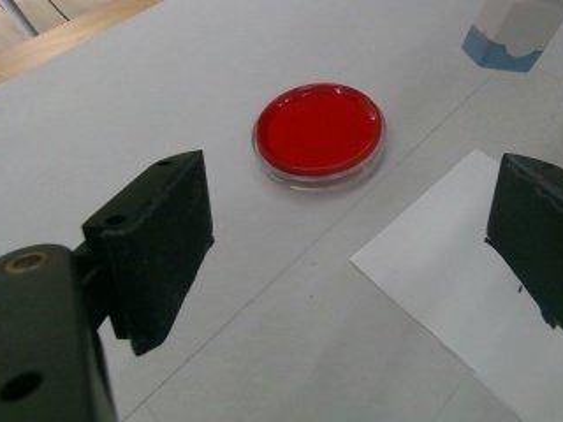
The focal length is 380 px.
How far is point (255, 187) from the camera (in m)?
0.224
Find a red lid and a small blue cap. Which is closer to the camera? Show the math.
Red lid: pixel (319, 127), depth ≈ 23.0 cm
Small blue cap: pixel (489, 55), depth ≈ 13.2 cm
Comparison: 13.2 < 23.0
Answer: small blue cap
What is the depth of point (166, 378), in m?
0.166
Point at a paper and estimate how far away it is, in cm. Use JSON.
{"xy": [556, 375], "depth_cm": 15.4}
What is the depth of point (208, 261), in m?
0.198
